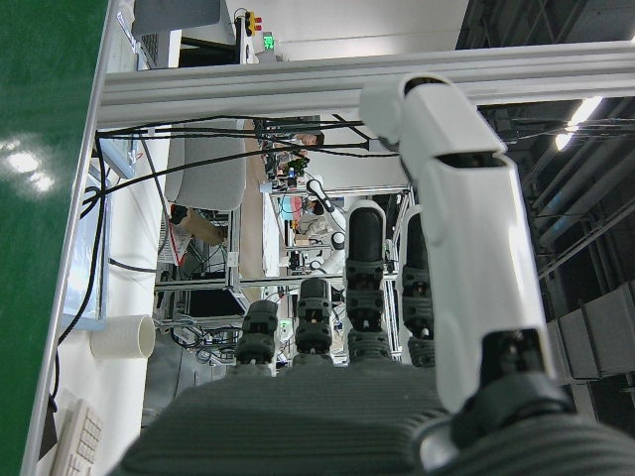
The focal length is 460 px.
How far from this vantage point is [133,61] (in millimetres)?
912

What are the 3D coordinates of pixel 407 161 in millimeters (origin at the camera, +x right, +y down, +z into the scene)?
(20, -19, 106)

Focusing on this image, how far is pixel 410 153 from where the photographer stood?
105mm

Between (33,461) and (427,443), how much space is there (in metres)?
0.278

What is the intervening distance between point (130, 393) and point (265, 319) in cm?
91.9

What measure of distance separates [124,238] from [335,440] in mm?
1032

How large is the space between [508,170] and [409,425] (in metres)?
0.054

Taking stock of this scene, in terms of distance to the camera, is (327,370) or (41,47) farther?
(41,47)

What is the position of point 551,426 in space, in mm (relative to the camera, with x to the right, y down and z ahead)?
(37, 30, 73)

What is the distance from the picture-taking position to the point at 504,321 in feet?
0.268

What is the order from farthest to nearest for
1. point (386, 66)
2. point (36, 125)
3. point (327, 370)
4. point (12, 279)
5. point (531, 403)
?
point (386, 66) > point (36, 125) > point (12, 279) > point (327, 370) > point (531, 403)

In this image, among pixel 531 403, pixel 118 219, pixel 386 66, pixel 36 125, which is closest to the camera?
pixel 531 403

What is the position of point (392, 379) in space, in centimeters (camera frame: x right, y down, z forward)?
(1.7, 3.2, 10.8)

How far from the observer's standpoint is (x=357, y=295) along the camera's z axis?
207 millimetres

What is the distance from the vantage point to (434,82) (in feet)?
0.359

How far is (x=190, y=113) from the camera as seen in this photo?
529mm

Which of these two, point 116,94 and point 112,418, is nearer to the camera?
point 116,94

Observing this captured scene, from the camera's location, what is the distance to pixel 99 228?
578 mm

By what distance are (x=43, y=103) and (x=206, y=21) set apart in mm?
953

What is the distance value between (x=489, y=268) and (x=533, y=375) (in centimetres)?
2.0

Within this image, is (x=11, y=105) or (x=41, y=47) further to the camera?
(x=41, y=47)

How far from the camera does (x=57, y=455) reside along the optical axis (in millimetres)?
720

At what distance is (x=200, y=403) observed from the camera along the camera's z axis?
0.317 feet
